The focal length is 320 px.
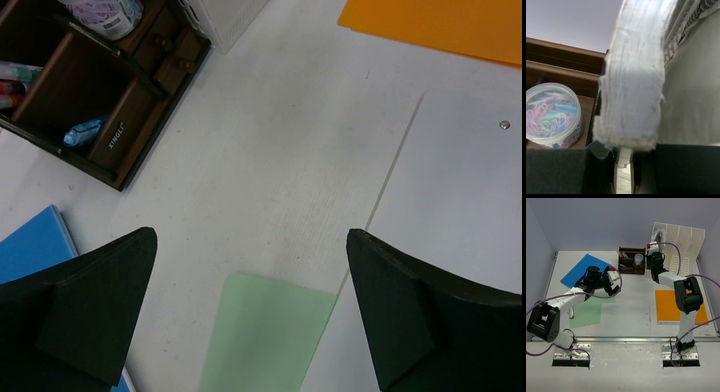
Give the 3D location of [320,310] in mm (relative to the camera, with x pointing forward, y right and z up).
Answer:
(276, 49, -96)

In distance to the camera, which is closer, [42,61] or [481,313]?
[481,313]

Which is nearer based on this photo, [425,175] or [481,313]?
[481,313]

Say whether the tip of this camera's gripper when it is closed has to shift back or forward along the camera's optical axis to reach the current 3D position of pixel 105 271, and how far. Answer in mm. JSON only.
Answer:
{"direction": "back", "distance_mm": 46}

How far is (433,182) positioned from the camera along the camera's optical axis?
28.4 centimetres

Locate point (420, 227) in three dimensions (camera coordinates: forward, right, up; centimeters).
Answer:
(27.7, 13.7, -2.4)

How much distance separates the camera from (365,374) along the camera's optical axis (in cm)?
25.6

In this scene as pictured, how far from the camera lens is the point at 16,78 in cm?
26.1

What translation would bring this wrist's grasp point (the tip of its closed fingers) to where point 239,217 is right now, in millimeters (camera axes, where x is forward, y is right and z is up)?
(164, -18, -1)

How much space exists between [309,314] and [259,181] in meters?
0.133

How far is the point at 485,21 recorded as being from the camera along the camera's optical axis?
0.314m

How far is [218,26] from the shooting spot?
334 mm

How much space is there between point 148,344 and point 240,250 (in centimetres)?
12.3

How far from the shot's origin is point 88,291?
0.307ft

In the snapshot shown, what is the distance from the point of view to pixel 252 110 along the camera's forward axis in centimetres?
34.2

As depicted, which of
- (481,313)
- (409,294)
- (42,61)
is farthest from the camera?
(42,61)

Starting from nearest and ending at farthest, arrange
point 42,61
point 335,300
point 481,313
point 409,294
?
point 481,313, point 409,294, point 335,300, point 42,61

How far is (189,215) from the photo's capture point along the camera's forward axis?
1.066 ft

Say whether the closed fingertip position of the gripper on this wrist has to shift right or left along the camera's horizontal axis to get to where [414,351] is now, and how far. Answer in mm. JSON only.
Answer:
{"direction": "right", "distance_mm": 46}

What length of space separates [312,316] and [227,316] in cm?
7.7

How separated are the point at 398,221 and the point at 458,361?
229 millimetres

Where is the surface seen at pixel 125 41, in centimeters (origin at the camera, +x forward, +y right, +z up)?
(28.6, -12.5, 14.3)

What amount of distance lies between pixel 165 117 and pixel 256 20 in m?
0.156

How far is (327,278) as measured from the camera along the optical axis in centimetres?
28.2

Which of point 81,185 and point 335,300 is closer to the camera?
point 335,300

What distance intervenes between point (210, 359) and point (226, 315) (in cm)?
4.0

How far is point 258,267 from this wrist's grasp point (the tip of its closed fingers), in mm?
155
